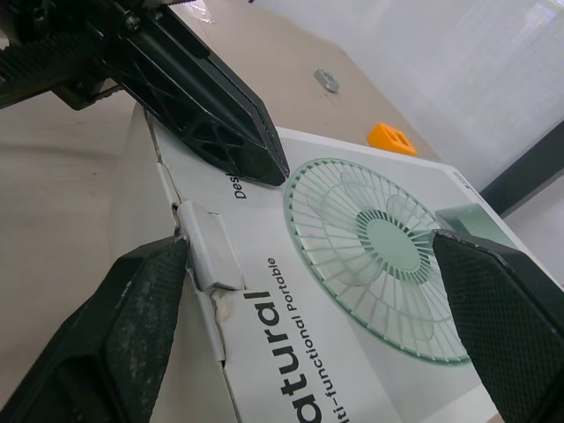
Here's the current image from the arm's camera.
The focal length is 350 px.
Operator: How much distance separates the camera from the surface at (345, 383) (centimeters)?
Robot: 9.9 centimeters
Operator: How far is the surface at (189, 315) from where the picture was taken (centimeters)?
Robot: 9.7 centimeters
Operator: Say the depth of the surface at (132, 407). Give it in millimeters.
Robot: 63 millimeters
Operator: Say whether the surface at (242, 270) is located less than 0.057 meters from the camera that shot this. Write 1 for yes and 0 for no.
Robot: 0
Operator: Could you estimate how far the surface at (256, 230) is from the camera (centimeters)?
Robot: 12.2 centimeters
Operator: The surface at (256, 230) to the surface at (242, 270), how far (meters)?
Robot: 0.019 meters
